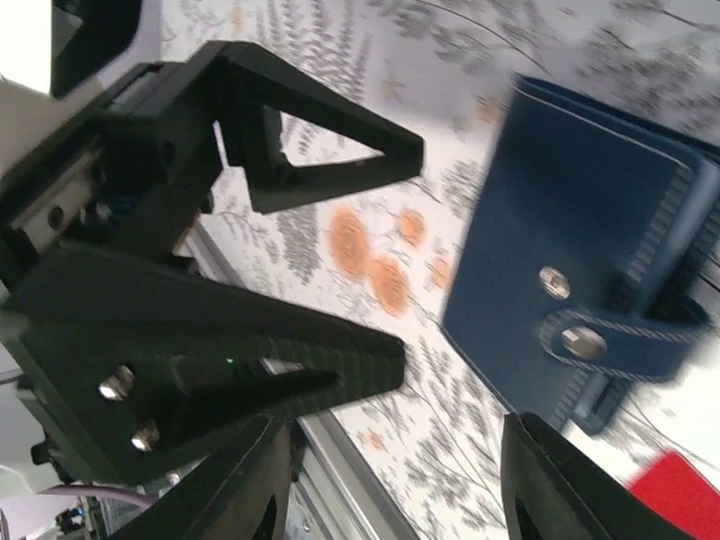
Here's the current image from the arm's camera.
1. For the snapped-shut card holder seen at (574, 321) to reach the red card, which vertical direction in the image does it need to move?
down
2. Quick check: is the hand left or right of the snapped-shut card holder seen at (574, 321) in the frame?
left
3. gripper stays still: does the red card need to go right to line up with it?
No
